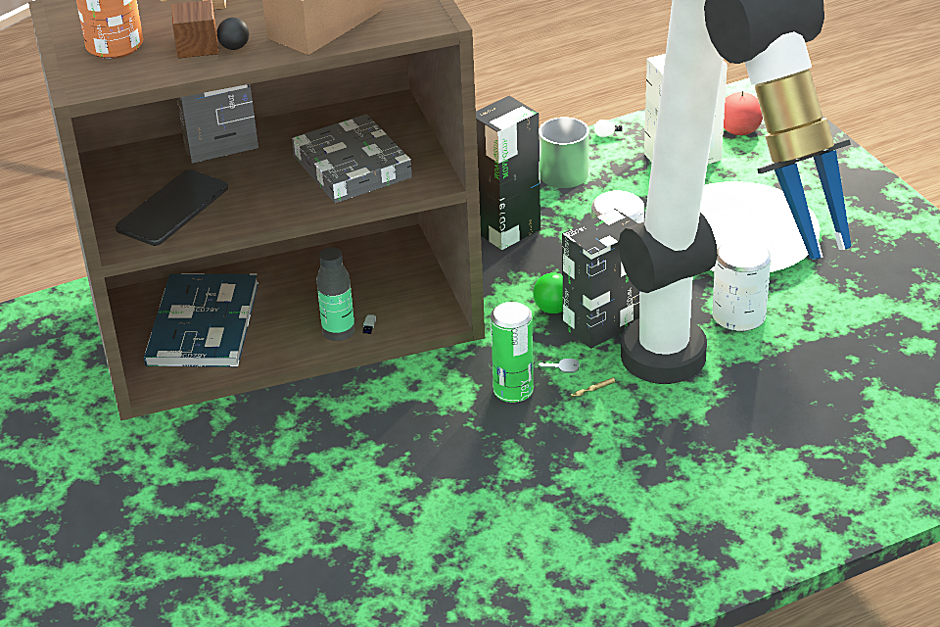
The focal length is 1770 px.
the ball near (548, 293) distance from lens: 2.4 m
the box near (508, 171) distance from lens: 2.5 m
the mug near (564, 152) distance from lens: 2.7 m
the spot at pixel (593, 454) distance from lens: 2.3 m
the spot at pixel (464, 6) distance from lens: 4.5 m
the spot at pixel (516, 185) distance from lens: 2.6 m
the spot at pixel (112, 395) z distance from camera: 2.4 m
